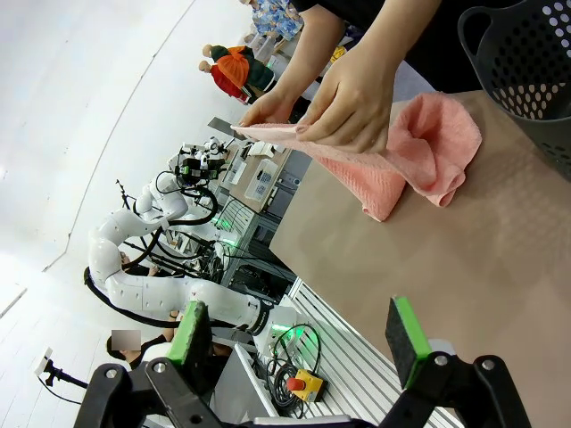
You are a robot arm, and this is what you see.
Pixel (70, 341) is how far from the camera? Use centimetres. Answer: Maybe 238.3cm.
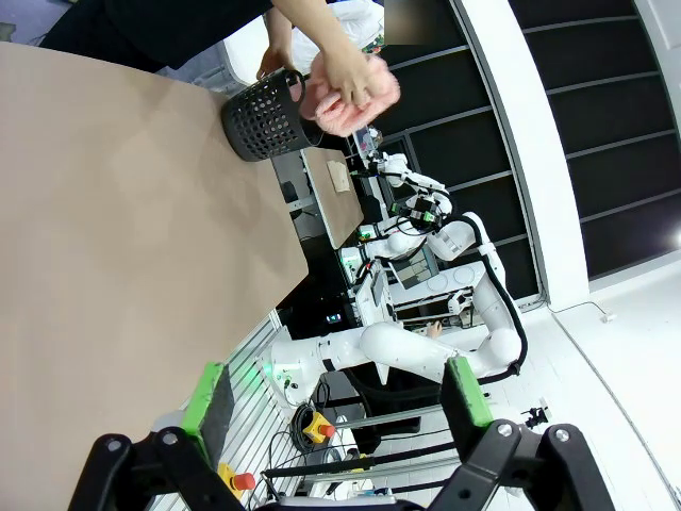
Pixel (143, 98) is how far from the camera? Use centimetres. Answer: Maybe 62.2cm.
